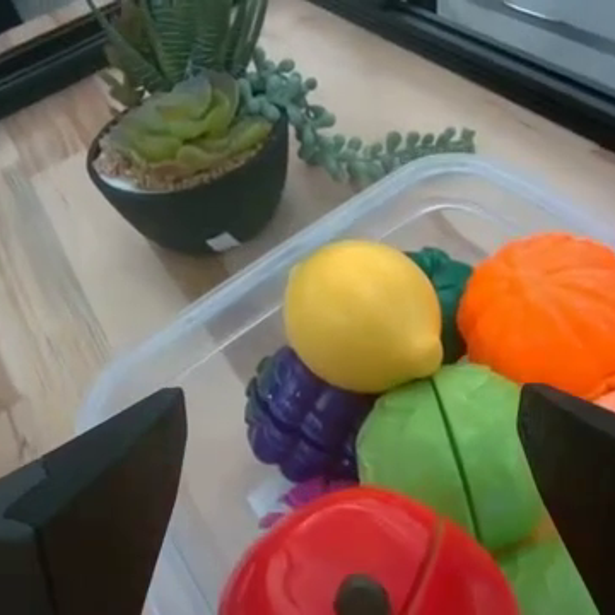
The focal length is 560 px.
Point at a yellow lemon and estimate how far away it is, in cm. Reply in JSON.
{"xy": [361, 301], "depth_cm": 15.1}
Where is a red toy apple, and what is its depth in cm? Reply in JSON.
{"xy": [361, 556], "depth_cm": 9.8}
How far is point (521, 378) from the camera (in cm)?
15.0
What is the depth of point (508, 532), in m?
0.131
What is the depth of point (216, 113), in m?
0.244
